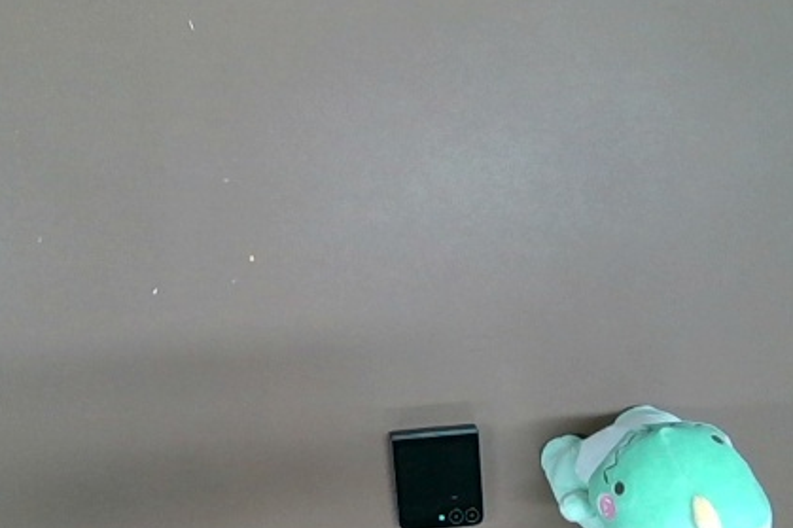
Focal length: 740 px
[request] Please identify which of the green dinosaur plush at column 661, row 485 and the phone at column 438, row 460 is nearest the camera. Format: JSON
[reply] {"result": "green dinosaur plush"}
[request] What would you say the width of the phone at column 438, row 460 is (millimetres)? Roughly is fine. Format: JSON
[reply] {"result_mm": 71}
